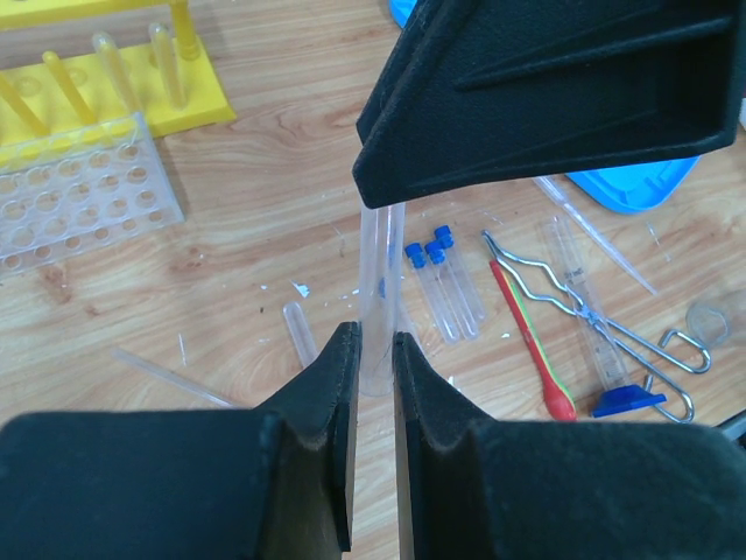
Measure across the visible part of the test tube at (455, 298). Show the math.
True span ≈ 8.2 cm
Opposite edges: (430, 243), (474, 337)
Apparent span = √((474 - 430)² + (337 - 243)²) = 104 px
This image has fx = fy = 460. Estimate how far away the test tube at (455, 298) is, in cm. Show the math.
Depth = focal length · true span / apparent span = 460 · 8.2 / 104 = 36.3 cm
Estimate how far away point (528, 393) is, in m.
0.36
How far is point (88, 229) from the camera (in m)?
0.32
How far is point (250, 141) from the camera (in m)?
0.37
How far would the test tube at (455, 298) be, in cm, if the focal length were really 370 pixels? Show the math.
Depth = focal length · true span / apparent span = 370 · 8.2 / 104 = 29.2 cm
